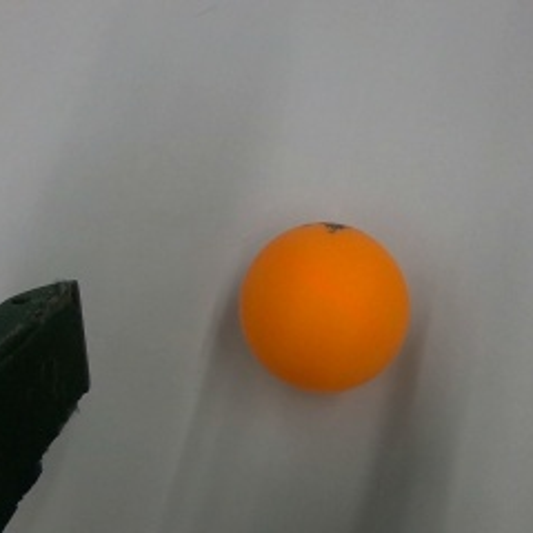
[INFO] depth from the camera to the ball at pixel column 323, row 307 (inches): 4
